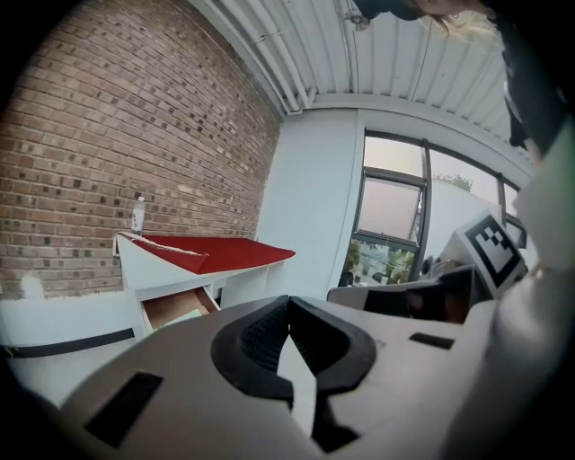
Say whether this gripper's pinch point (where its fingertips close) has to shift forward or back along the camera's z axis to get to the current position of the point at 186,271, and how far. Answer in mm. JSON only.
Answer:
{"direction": "forward", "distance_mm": 304}

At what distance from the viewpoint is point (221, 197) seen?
1163mm

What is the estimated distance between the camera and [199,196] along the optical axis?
958 mm

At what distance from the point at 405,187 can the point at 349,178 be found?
0.870m

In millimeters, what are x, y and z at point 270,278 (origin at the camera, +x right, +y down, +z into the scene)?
(-152, 505, 1318)

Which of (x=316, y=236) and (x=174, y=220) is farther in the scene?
(x=316, y=236)

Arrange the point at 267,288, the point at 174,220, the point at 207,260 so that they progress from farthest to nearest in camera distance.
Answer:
the point at 267,288 > the point at 174,220 > the point at 207,260

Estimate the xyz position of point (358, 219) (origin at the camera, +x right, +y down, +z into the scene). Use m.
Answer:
(0.902, -0.116, 1.586)

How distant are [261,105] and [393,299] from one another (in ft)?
6.473

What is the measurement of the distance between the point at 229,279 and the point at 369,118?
2552 millimetres

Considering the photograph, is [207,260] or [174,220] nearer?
[207,260]

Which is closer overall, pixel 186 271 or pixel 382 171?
pixel 186 271

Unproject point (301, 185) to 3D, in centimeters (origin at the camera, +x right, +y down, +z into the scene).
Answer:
(18.4, -51.9, 157.4)

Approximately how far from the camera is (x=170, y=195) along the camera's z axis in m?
0.746

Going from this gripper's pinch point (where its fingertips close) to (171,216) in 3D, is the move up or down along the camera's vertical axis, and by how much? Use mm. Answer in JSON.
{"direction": "up", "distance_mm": 143}

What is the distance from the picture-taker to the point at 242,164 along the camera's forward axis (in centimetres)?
129.1

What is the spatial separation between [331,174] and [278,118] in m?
1.158

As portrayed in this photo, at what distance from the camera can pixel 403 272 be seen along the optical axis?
135.8cm

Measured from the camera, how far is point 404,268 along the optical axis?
1.357 m

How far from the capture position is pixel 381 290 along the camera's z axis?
8.5 centimetres

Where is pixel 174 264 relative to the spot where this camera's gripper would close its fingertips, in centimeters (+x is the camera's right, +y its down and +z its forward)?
(-43.4, 8.4, 31.7)

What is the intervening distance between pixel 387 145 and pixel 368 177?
592 mm

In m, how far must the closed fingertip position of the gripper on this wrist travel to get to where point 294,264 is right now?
1.467

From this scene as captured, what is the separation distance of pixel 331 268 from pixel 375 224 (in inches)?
32.58

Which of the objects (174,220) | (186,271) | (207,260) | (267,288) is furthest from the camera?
(267,288)

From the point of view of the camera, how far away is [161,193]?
0.687 m

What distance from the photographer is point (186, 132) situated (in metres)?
0.712
